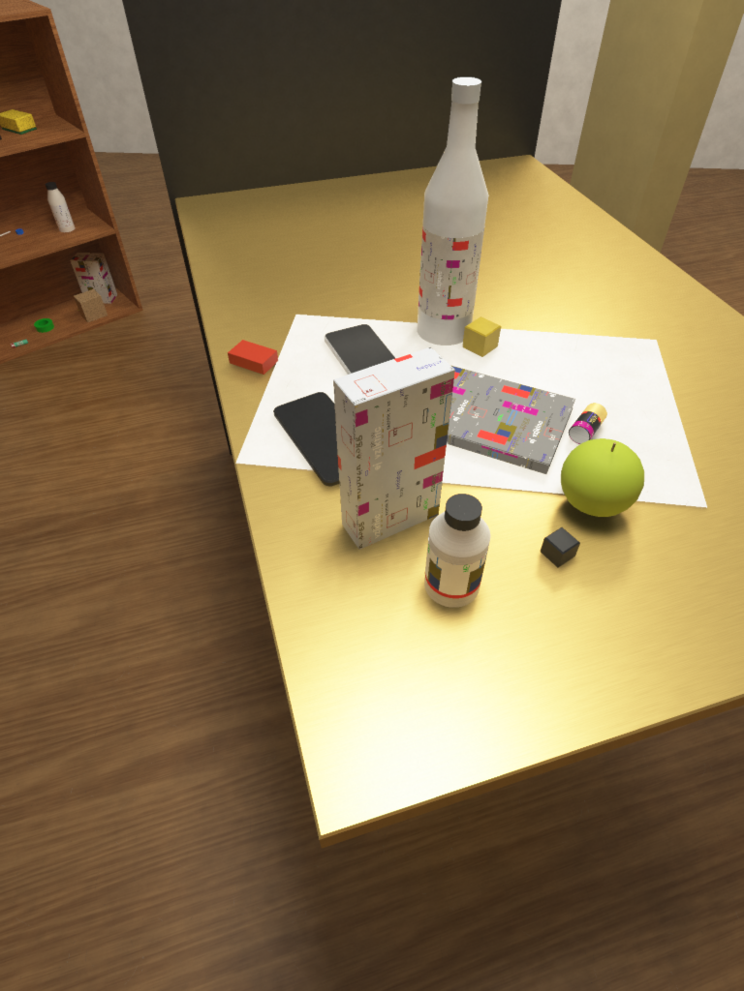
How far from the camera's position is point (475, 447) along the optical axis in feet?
2.31

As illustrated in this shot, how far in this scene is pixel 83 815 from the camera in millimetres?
1079

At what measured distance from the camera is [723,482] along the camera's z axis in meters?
0.68

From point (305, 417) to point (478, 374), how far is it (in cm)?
22.5

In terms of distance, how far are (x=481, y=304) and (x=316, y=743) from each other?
684mm

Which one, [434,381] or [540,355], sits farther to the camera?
[540,355]

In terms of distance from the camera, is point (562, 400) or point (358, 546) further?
point (562, 400)

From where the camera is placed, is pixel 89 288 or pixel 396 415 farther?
pixel 89 288

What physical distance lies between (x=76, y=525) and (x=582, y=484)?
1.31 meters

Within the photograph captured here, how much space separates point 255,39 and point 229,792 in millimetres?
1302

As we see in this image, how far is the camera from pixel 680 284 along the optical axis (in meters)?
0.97

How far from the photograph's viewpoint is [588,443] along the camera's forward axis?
2.028 feet

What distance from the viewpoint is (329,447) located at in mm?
703

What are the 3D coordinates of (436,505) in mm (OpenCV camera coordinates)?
(66, 10, 633)

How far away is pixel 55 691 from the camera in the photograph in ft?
4.04

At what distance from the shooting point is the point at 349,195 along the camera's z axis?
3.939ft

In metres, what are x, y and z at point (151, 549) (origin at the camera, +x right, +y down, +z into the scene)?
(-0.521, 0.127, 1.473)
